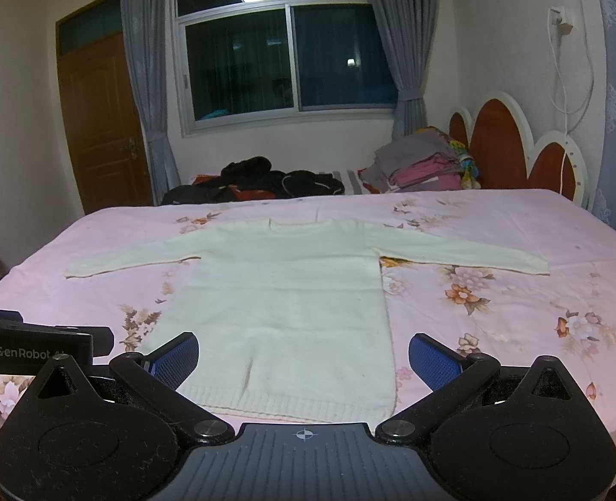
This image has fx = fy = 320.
Estimate the real-world distance between the surface at (60, 143) and the surface at (350, 324). Round it. -> Just about 3.1 m.
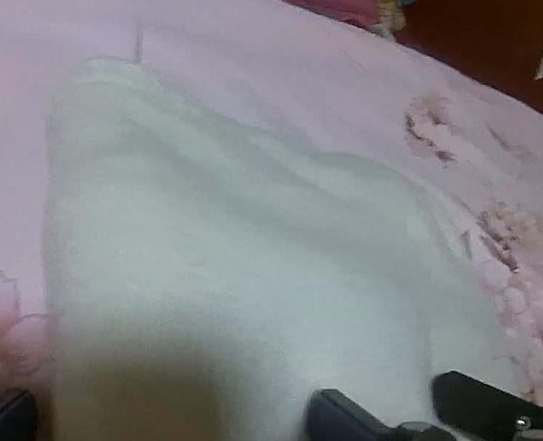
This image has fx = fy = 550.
Estimate the real-world distance between the surface at (429, 271) and the surface at (538, 104). Round it. -> Just about 1.1 m.
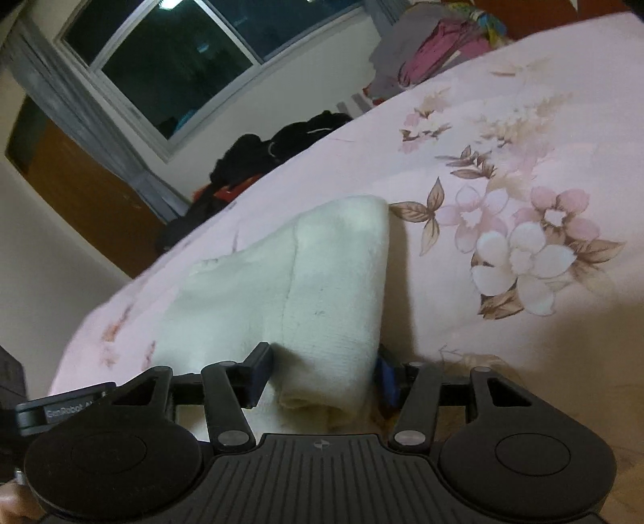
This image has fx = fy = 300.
Estimate the real-world distance between the surface at (255, 361) and the surface at (240, 168). Round it. -> Just about 1.3 m.
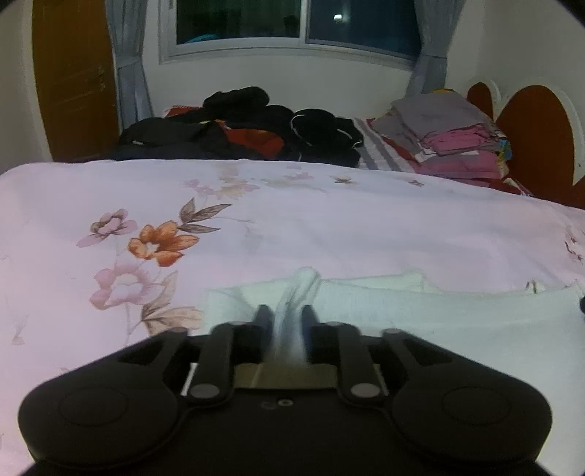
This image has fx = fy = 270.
Estimate the real-world distance between the surface at (171, 42) and the surface at (72, 170). Round it. -> Just about 1.5 m.
